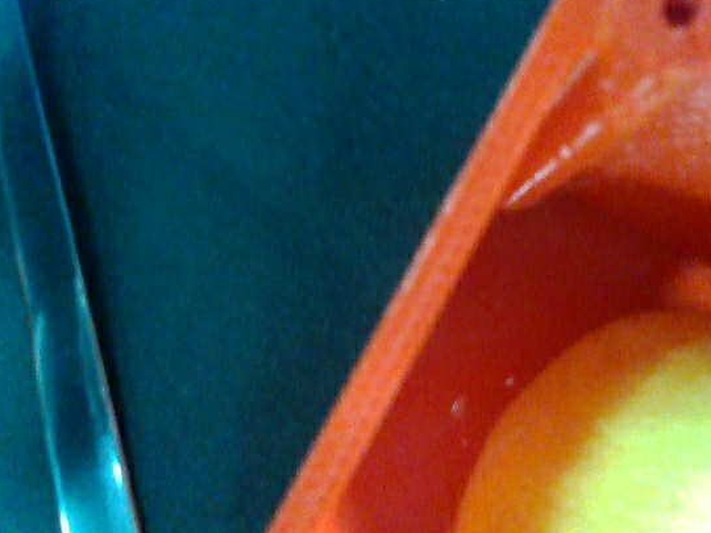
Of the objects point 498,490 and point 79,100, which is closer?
point 498,490

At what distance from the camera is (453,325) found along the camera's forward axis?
13.4 cm

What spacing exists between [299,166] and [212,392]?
0.041 m

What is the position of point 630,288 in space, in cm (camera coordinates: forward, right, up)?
(13.3, 4.6, -0.4)

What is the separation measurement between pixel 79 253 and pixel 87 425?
29 mm

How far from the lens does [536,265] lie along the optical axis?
0.133m

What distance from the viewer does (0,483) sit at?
0.454ft

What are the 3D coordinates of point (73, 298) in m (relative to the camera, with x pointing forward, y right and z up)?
(0.139, -0.048, -0.005)

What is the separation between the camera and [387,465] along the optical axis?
0.439 ft

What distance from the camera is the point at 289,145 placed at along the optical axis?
0.451 ft

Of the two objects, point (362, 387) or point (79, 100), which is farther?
point (79, 100)

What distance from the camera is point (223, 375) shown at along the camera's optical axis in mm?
137

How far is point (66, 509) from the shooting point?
138 mm

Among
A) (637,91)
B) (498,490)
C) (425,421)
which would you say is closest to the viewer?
(637,91)

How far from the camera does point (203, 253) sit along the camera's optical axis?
0.452 ft

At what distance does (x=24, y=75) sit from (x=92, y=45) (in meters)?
0.013

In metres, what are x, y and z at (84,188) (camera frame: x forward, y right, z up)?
(0.139, -0.046, 0.013)

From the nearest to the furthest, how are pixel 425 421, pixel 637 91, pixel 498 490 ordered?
pixel 637 91 → pixel 498 490 → pixel 425 421

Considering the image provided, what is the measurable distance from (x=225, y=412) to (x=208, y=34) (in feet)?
0.211

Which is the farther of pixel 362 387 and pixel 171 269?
pixel 171 269

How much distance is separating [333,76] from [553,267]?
0.162 feet

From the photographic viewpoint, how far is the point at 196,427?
0.137 m
